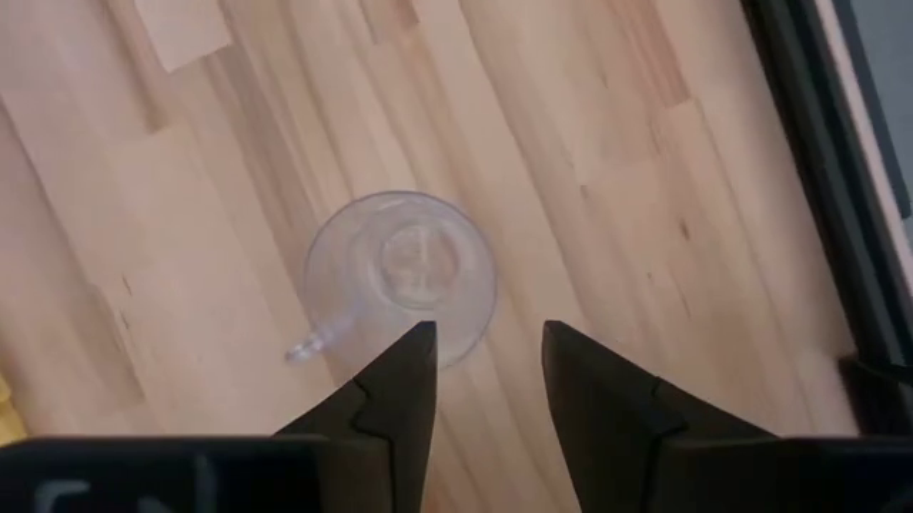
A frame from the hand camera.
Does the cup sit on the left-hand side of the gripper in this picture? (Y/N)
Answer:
Y
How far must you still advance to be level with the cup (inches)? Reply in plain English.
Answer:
About 5.5in along the axis.
